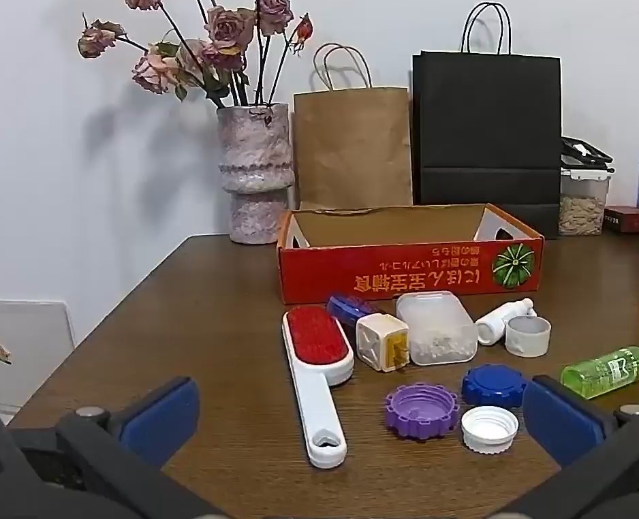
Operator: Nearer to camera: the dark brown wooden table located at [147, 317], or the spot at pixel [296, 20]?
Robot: the dark brown wooden table located at [147, 317]
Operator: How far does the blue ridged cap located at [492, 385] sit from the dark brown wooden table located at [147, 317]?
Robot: 16.3 inches
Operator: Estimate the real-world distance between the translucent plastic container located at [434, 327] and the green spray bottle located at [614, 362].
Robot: 6.6 inches
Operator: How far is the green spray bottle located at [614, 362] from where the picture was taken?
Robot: 14.7 inches
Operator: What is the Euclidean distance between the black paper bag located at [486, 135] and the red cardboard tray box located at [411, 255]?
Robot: 13.9 inches
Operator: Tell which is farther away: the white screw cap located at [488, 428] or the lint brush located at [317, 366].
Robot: the lint brush
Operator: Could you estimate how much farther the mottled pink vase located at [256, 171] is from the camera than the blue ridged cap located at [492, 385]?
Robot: 18.4 inches
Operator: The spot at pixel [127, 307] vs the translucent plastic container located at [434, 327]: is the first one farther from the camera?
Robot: yes
